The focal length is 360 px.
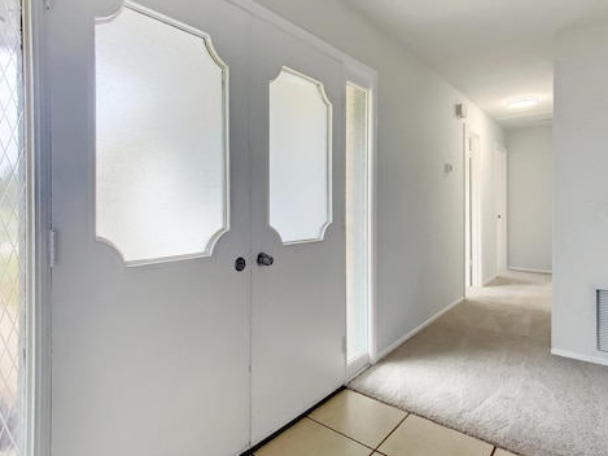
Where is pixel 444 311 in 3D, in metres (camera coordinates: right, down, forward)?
(1.49, 0.91, 4.07)

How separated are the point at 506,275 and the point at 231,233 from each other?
6.04m

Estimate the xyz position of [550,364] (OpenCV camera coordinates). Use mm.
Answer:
(1819, 1027, 2859)

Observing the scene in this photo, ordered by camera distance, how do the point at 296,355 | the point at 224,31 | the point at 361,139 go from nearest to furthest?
1. the point at 224,31
2. the point at 296,355
3. the point at 361,139

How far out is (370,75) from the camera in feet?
8.77

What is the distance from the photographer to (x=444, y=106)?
3.99 metres

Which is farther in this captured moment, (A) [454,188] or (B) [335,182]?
(A) [454,188]

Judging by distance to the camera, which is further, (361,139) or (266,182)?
(361,139)

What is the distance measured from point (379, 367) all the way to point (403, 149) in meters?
1.76

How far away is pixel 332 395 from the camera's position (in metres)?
2.30

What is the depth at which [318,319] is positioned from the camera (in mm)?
2189

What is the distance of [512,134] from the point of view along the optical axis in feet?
22.4

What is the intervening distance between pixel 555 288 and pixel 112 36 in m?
3.48

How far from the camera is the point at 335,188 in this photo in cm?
232

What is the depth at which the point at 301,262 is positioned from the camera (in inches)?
81.0

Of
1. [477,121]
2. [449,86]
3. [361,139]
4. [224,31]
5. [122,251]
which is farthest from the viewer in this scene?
[477,121]

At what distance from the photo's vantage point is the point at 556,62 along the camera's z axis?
3072 millimetres

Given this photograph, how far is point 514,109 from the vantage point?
535 cm

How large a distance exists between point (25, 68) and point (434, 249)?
3.56 metres

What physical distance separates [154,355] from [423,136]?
303 centimetres

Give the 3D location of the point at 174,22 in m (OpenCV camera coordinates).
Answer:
(-0.51, -0.80, 1.41)

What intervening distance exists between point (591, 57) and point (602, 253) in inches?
57.1

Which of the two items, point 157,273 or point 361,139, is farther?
point 361,139
